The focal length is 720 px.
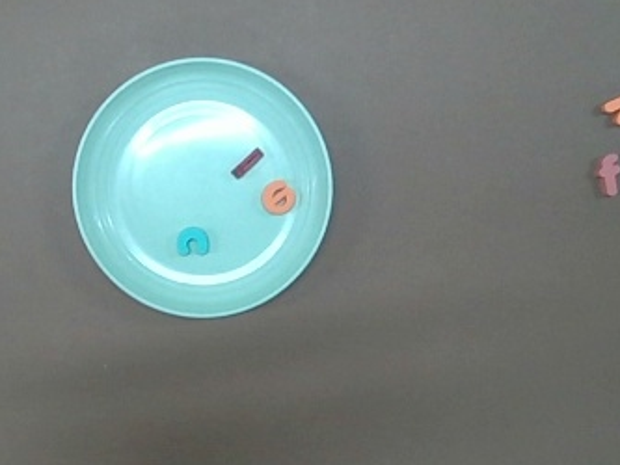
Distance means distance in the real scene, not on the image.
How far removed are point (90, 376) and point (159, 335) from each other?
0.215 feet

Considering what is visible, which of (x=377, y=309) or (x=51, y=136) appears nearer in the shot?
(x=51, y=136)

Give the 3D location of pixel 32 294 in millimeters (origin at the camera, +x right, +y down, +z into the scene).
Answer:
(-222, 50, 555)

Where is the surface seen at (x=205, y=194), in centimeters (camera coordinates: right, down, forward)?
(-8.3, -3.0, 56.2)

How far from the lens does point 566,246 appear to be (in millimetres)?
611

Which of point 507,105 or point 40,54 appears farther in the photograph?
point 507,105

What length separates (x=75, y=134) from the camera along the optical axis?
551 millimetres

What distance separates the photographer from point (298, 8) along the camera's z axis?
1.865 feet

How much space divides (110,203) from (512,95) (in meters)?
0.328

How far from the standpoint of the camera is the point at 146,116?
548mm

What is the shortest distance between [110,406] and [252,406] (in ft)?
0.378

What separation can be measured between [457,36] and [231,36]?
17.7 cm

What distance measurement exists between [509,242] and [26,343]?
0.397m

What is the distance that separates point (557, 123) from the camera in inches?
23.75

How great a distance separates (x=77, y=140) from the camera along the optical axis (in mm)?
551

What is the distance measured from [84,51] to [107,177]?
0.102 metres

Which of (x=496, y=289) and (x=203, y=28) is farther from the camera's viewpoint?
(x=496, y=289)

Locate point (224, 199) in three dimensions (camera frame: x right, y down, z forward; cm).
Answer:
(-6.8, -2.6, 56.5)

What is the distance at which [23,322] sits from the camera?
555 millimetres

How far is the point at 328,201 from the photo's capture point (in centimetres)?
55.5

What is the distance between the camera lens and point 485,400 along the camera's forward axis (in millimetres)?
611
